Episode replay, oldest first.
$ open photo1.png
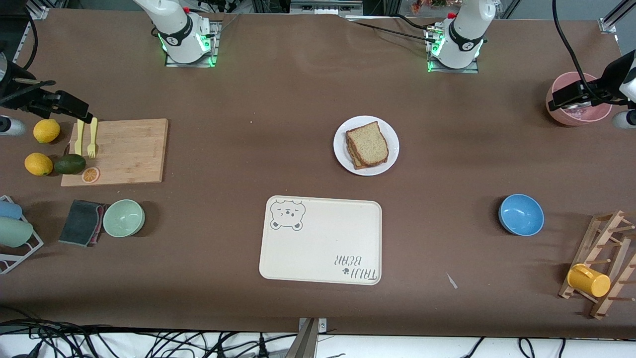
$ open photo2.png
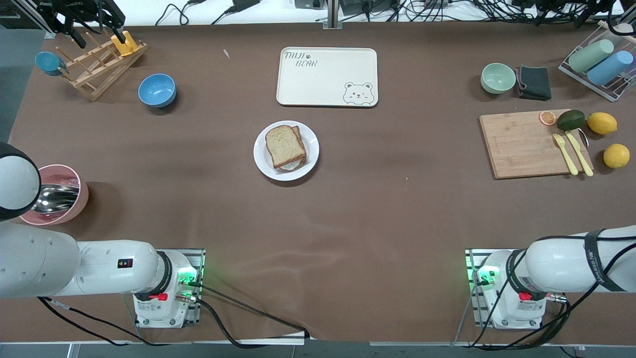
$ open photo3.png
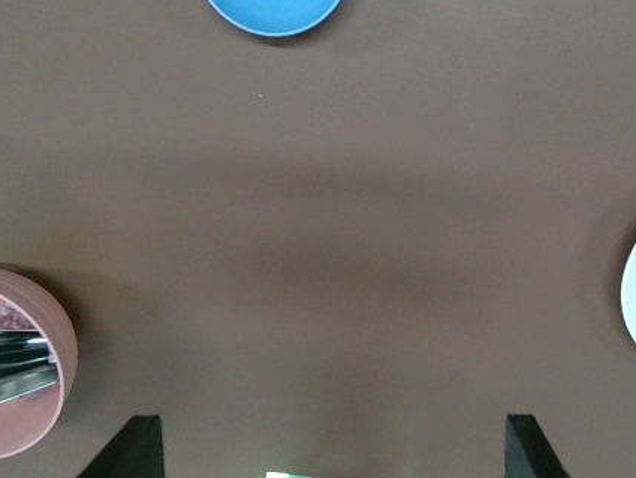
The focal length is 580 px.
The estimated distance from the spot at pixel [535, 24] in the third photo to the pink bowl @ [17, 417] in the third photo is 657 millimeters.
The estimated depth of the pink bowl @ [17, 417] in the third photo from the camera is 646 millimeters.
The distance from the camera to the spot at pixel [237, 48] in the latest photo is 551 millimeters.
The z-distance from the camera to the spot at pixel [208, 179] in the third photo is 597 millimeters.
